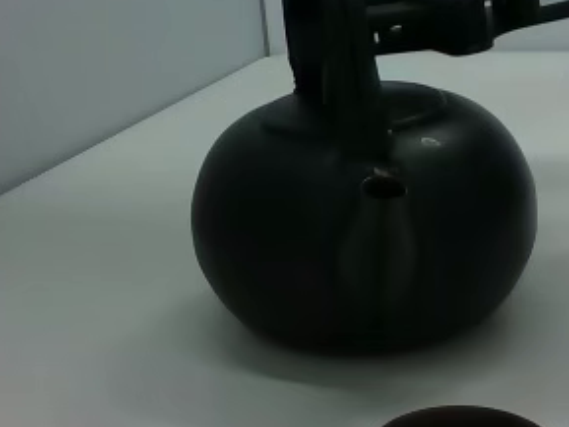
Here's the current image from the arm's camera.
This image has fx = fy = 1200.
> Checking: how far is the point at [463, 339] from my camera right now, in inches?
Roughly 18.3 inches from the viewpoint.
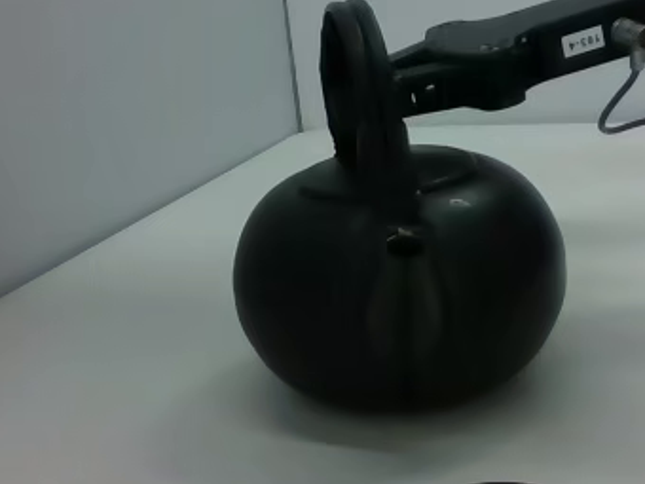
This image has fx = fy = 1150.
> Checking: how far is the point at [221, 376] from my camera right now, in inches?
Roughly 20.2 inches from the viewpoint.
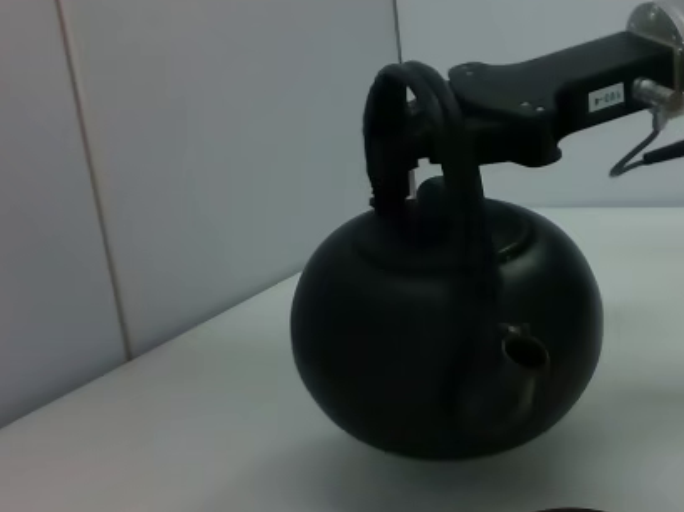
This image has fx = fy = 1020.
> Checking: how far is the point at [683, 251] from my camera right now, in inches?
Roughly 28.9 inches from the viewpoint.
